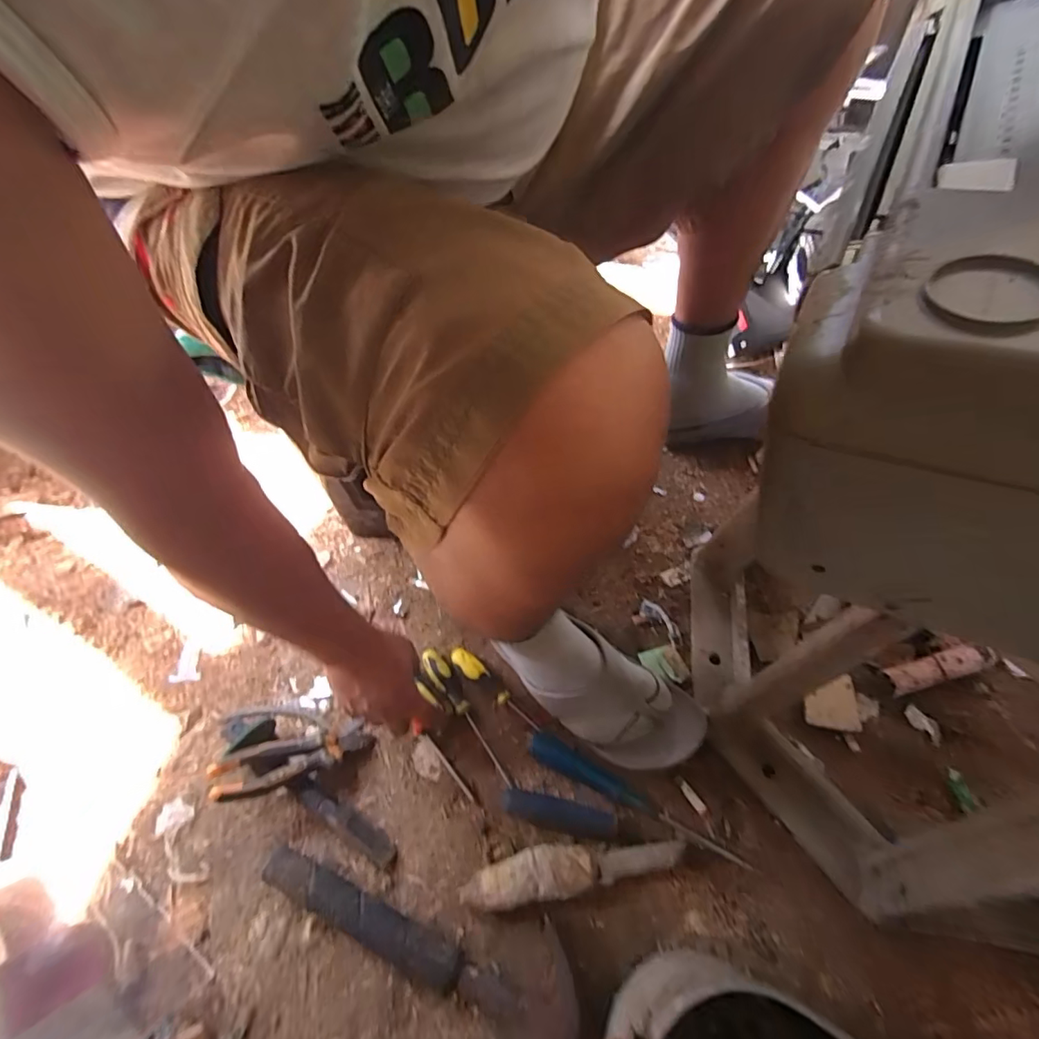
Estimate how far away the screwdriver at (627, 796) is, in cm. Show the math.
Edge pixels: (532, 731), (745, 867)
Actual size parallel to the image plane ≈ 25.6 cm
Apparent size = √((745 - 532)² + (867 - 731)²) = 253 px
Focal length ≈ 520 px
Distance = focal length · actual size / apparent size = 520 · 25.6 / 253 = 52.6 cm
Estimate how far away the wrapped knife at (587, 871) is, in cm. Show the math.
Edge pixels: (460, 889), (687, 847)
Actual size parallel to the image plane ≈ 21.7 cm
Apparent size = √((687 - 460)² + (889 - 847)²) = 231 px
Distance = focal length · actual size / apparent size = 520 · 21.7 / 231 = 48.8 cm
